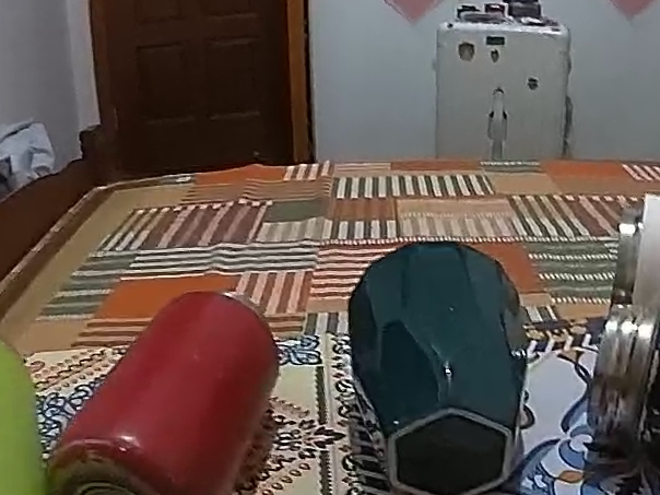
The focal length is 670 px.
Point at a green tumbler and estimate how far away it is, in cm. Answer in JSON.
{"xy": [434, 315], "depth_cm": 24.2}
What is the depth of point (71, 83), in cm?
241.0
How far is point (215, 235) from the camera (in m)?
1.008
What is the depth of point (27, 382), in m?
0.248
